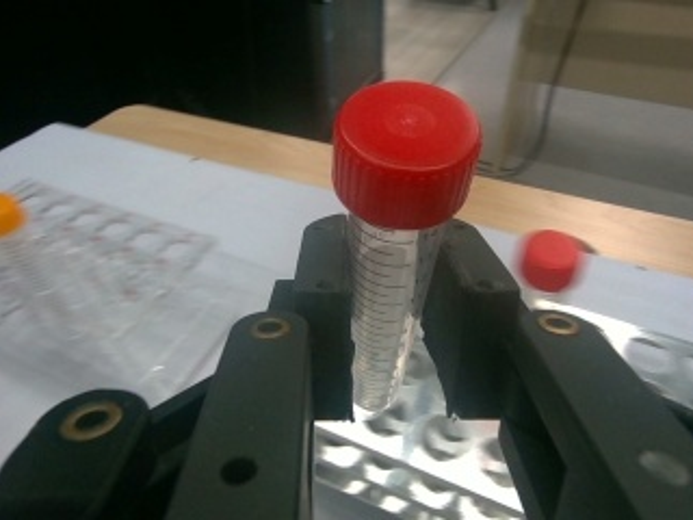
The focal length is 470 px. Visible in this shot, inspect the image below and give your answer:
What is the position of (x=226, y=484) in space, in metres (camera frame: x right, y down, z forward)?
(-0.012, 0.023, 0.048)

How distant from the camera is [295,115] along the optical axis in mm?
1558

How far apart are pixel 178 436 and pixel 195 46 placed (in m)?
1.452

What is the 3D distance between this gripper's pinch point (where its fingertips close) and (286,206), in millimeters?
304

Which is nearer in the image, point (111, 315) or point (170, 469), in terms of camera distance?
point (170, 469)

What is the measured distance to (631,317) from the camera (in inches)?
12.01

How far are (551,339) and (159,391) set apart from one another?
257 millimetres

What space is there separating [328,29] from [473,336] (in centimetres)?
158.9

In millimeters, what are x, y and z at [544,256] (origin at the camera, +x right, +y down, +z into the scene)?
(66, -1, 156)

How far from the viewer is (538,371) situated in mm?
66

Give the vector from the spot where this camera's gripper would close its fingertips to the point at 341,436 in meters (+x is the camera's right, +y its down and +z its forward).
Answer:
(-0.012, 0.062, 0.069)

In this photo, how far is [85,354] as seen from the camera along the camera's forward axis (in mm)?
274

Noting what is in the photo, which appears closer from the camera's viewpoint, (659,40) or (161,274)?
(161,274)

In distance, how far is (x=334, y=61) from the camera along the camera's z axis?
1600mm

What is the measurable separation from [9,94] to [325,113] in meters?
0.944

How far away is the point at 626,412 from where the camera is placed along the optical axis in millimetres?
55

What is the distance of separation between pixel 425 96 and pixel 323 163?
0.437 meters

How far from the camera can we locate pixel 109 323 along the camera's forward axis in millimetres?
228

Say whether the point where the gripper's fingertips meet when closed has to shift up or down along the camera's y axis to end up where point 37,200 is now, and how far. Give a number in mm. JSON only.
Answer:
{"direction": "up", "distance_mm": 45}

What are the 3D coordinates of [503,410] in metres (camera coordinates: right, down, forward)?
(0.027, 0.026, 0.081)

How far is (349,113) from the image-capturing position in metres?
0.063

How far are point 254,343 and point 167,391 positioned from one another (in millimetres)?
234

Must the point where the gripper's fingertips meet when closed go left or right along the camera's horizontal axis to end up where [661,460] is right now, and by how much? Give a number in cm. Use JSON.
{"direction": "right", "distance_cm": 2.2}

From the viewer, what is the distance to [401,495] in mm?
189

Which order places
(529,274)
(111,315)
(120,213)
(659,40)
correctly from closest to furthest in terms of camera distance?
(529,274), (111,315), (120,213), (659,40)

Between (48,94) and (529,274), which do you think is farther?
(48,94)

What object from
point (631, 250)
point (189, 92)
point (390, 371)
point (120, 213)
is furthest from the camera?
point (189, 92)
